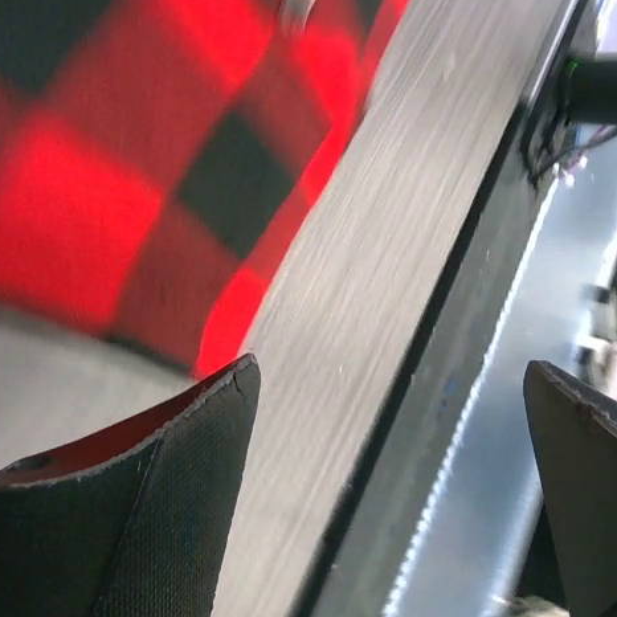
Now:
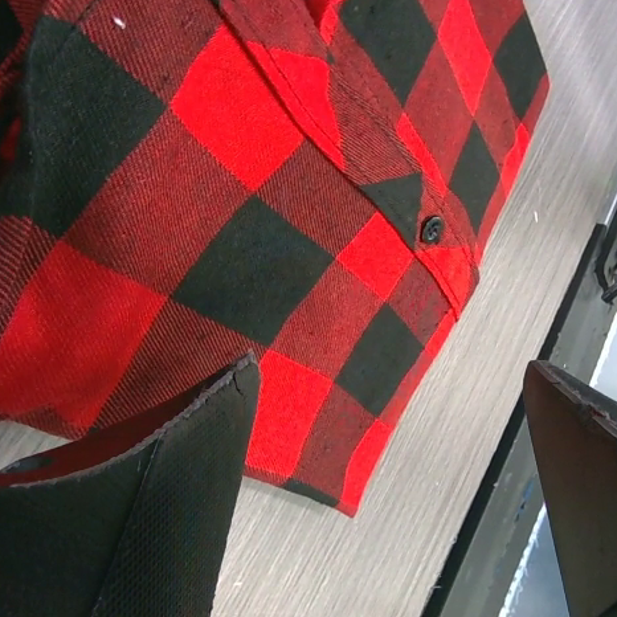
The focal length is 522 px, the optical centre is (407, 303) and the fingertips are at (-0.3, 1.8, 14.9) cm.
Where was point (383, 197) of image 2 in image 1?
out of view
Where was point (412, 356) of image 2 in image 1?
[284, 187]
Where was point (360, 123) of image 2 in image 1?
out of view
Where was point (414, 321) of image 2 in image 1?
[281, 137]
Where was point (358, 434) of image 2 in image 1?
[216, 283]
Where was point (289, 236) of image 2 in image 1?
out of view
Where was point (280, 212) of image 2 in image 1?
out of view
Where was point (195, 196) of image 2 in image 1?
out of view
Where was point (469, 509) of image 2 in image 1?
[384, 403]
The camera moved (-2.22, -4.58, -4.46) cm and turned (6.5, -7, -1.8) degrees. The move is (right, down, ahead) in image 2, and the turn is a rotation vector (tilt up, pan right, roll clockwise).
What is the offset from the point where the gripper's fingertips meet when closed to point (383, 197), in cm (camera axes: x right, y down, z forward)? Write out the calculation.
Match in image 1: out of view, so can't triangulate
Depth ≈ 18.7 cm
Right of the camera = (x - centre x) · depth / focal length = (383 - 407) · 18.7 / 522 = -0.9 cm
Down from the camera = (y - centre y) · depth / focal length = (197 - 303) · 18.7 / 522 = -3.8 cm
From the fingertips = (right, down, depth) - fingertips = (-0.9, -3.8, 18.7) - (-0.3, 1.8, 14.9) = (-0.6, -5.6, 3.8) cm
Between the fingers? no
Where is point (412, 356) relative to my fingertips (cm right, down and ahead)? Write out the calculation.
Match in image 1: (284, 187)
Lens distortion: small
With the camera's turn undone = (284, 187) rotated by (-6.5, 7, 1.8) degrees = (354, 247)
Disparity in y = 247 - 356 = -109 px
Pixels from centre = 247 - 303 = -56 px
Depth = (focal length · move down - pixels from centre · move ahead) / disparity = (522 · (-4.58) - (-56) · (-4.46)) / (-109) = (-2390.76 - 249.76) / (-109) = -2640.52 / (-109) = 24.2 cm
Right of the camera = (x - centre x) · depth / focal length = (412 - 407) · 24.2 / 522 = 0.2 cm
Down from the camera = (y - centre y) · depth / focal length = (356 - 303) · 24.2 / 522 = 2.5 cm
From the fingertips = (right, down, depth) - fingertips = (0.2, 2.5, 24.2) - (-0.3, 1.8, 14.9) = (0.5, 0.7, 9.3) cm
Between the fingers? no
